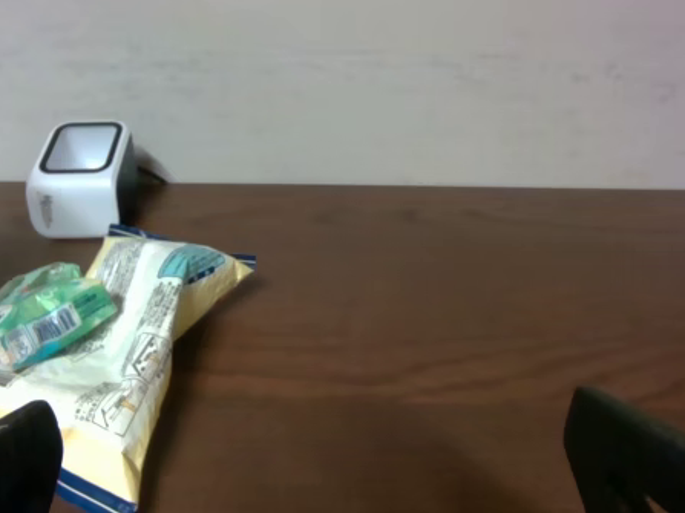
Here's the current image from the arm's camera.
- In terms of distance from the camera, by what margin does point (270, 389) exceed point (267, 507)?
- About 6.9 centimeters.
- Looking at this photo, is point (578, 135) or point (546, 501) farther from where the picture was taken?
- Point (578, 135).
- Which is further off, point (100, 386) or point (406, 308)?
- Point (406, 308).
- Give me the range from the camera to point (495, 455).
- About 28.5 centimeters.
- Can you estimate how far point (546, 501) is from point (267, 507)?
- About 14.3 centimeters.
